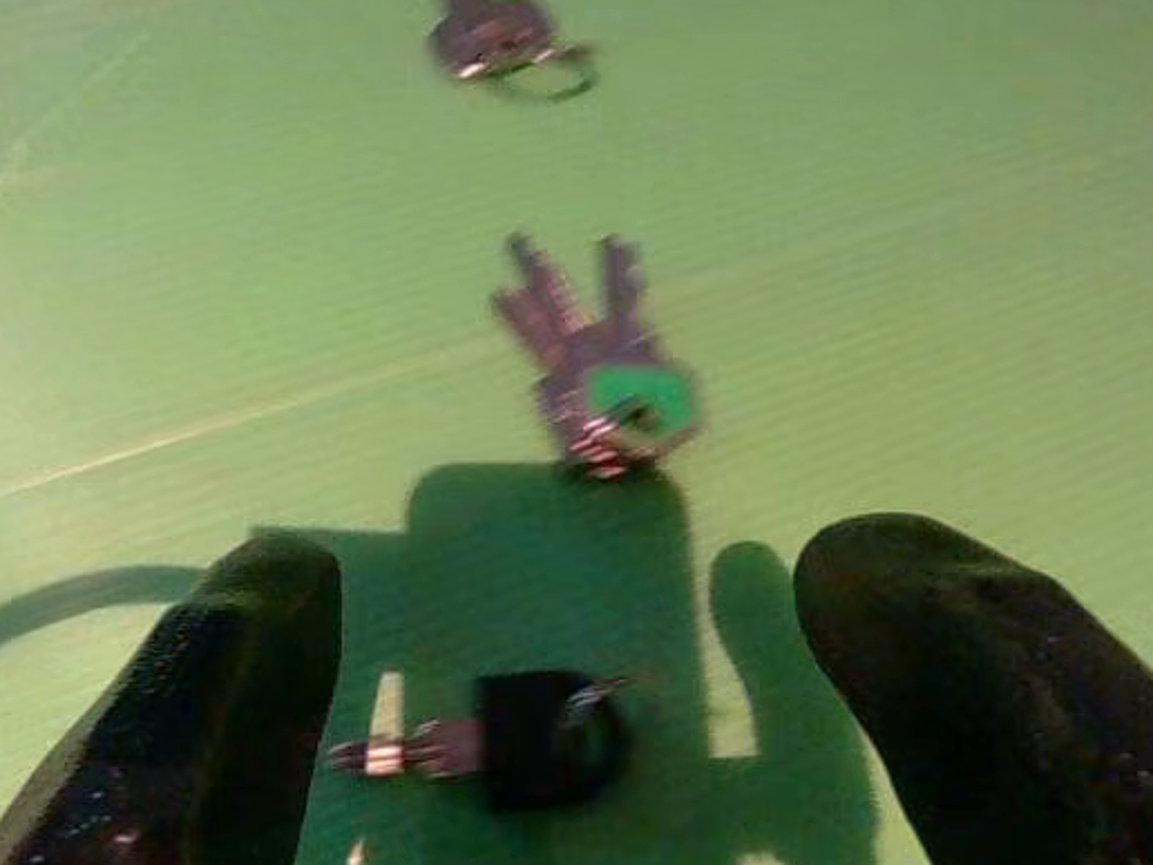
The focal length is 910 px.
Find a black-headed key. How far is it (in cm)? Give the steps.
Location: (544, 740)
Endpoints: (331, 752), (625, 734)
Apparent size = √((625 - 331)² + (752 - 734)²) = 295 px
True size ≈ 4.2 cm
Depth = focal length × true size / apparent size = 910 × 4.2 / 295 = 13.0 cm
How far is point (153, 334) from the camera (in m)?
0.151
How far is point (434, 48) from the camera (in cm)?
17.8
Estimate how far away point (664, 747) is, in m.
0.130
